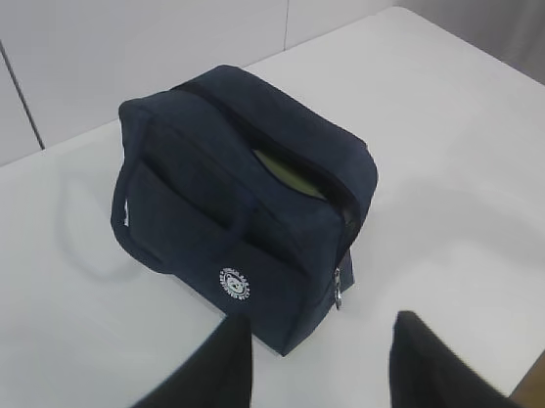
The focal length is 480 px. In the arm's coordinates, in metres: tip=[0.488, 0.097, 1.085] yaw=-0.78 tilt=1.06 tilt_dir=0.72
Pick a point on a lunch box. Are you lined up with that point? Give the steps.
Lunch box: at (289, 173)
Where the gripper would land if lowered straight down: below the image
Offset right in the image ~ -0.002 m
Offset up in the image ~ 0.226 m
Image right, in the arm's axes = (cos(yaw), sin(yaw)) = (cos(-0.78), sin(-0.78)) = (0.711, -0.703)
Image up, in the arm's axes = (-sin(yaw), cos(yaw)) = (0.703, 0.711)
Move = offset right * image right + offset up * image up = -0.002 * (0.711, -0.703) + 0.226 * (0.703, 0.711) = (0.157, 0.162) m
Target = tip + move = (0.488, 0.097) + (0.157, 0.162) = (0.645, 0.259) m
Distance to move = sqrt(0.157**2 + 0.162**2) = 0.226 m
Lined up (within 0.02 m)? 0.226 >= 0.02, so no
